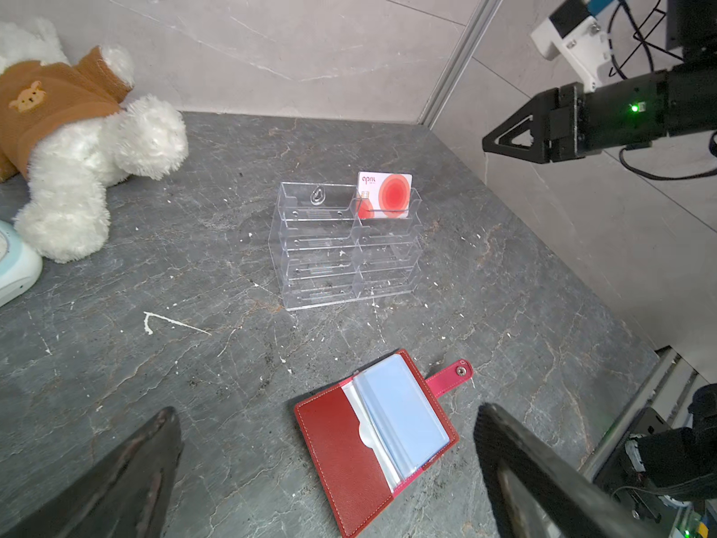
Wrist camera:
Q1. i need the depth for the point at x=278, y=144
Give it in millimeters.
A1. 550 millimeters.

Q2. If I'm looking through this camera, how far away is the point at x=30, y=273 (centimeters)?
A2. 24.8 centimeters.

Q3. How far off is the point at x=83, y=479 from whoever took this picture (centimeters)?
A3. 6.1 centimeters.

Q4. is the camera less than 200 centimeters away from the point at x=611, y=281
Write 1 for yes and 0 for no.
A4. 1

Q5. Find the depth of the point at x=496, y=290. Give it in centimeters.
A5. 53.6 centimeters.

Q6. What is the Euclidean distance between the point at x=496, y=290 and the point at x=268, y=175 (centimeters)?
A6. 42.6 centimeters.

